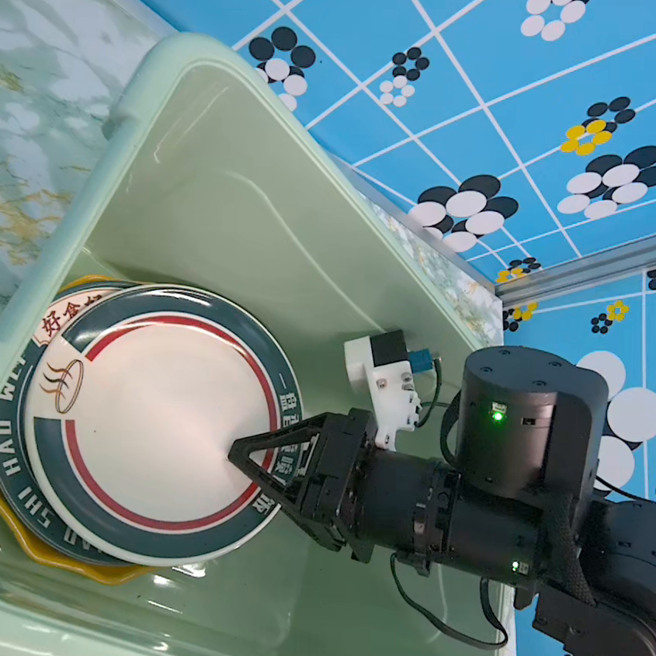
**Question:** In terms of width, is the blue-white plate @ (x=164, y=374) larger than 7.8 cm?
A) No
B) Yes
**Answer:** B

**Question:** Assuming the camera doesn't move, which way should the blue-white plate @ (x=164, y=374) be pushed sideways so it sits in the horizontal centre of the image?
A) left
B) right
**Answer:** B

